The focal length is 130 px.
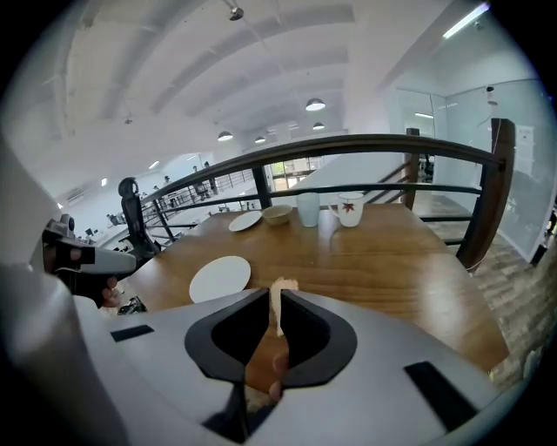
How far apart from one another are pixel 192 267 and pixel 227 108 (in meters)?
4.37

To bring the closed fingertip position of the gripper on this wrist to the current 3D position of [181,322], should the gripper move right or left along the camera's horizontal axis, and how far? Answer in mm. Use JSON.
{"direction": "left", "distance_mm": 38}

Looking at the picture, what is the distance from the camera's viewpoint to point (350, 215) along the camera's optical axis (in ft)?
1.18

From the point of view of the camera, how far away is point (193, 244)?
1.561 feet

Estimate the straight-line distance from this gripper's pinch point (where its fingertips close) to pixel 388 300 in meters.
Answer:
0.22

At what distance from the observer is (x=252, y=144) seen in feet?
14.53

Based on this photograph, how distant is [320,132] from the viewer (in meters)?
3.90

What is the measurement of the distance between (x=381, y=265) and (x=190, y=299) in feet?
1.42

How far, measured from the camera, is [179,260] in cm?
39.4

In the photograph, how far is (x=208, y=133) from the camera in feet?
10.81

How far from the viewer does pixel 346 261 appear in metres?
0.27

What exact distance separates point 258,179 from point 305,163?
4519 millimetres

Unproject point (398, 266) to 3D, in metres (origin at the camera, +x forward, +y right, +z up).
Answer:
(0.218, 0.253, -0.088)

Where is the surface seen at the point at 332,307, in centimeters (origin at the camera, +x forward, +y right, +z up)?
(6.7, 3.1, -4.9)

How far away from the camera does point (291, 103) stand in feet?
10.26

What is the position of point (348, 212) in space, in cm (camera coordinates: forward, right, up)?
(35.7, 20.2, 3.4)

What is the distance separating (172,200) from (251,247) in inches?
171.59

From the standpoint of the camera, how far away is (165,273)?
1.100 feet

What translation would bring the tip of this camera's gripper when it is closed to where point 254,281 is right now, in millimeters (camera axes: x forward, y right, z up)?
(165, -46, -71)

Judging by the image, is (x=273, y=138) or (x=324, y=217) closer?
(x=324, y=217)

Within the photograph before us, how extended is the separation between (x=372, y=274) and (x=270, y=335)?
220mm

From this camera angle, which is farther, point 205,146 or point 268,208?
point 205,146

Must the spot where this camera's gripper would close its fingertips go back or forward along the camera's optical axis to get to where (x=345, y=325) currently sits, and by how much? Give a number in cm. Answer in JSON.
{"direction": "back", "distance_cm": 5.7}

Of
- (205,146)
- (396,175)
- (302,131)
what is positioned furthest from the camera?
(302,131)

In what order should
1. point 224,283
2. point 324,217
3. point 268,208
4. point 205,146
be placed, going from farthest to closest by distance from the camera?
point 205,146
point 268,208
point 324,217
point 224,283

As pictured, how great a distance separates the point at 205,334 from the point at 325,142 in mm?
639

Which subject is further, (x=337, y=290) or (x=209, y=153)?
(x=209, y=153)
